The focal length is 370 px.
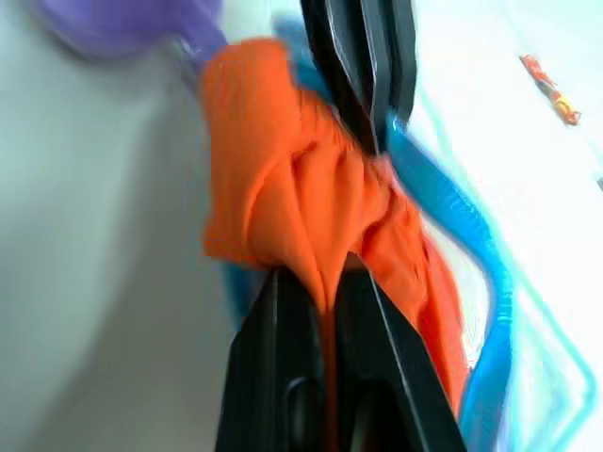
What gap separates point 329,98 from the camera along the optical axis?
0.124 meters

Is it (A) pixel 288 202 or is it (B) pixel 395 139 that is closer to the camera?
(A) pixel 288 202

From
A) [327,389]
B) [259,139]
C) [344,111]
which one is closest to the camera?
[327,389]

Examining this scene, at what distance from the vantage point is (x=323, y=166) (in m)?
0.095

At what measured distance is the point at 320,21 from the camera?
4.42 inches

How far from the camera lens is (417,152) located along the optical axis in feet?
0.415

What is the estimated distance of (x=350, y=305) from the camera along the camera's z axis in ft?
0.214

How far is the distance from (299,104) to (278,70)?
0.012 m

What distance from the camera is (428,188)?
0.130 metres

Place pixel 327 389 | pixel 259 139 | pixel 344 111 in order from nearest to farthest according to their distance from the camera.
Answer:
1. pixel 327 389
2. pixel 259 139
3. pixel 344 111

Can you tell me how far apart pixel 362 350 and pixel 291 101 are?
2.78 inches

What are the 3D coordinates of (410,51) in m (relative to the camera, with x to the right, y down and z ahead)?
(0.038, -0.056, 0.119)

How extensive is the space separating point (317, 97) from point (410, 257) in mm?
59

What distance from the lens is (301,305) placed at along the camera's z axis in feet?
0.212

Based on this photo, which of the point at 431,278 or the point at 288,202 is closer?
the point at 288,202

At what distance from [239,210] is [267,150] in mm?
16

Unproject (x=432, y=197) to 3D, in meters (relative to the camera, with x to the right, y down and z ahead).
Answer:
(0.049, -0.010, 0.131)

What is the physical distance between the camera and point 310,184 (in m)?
0.086

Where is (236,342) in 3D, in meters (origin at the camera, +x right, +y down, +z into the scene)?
(-0.010, 0.020, 0.063)

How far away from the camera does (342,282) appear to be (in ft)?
0.227

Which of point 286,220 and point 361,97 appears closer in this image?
point 286,220

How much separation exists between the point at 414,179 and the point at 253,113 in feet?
0.209

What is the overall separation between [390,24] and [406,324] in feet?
0.310
